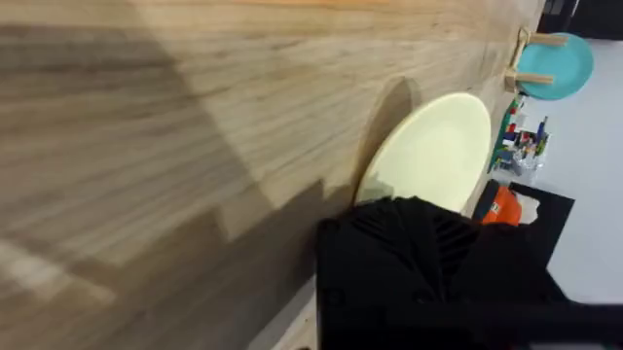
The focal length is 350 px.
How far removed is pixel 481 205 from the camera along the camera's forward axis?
90.3cm

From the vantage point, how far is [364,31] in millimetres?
147

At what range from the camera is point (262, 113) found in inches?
4.24

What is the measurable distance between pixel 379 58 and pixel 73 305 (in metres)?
0.149

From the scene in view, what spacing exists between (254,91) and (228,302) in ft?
0.234

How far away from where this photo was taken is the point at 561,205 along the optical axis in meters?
1.939

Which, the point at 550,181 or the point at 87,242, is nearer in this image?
the point at 87,242

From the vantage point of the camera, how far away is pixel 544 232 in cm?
187.3

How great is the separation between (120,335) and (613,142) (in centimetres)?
247.0

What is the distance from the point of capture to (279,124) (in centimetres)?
11.7

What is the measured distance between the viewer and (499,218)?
0.877 meters

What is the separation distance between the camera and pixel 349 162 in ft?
0.591

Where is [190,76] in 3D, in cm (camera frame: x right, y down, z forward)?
(-2.8, -2.4, 8.3)

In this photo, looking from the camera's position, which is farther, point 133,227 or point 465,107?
point 465,107

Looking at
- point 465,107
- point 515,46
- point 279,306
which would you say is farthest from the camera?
point 515,46

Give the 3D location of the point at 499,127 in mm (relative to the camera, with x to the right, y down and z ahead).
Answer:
(448, -119, 830)

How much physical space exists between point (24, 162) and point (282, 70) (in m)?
0.071

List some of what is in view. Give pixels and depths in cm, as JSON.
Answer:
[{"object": "cream disc", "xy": [439, 155], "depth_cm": 20.8}]
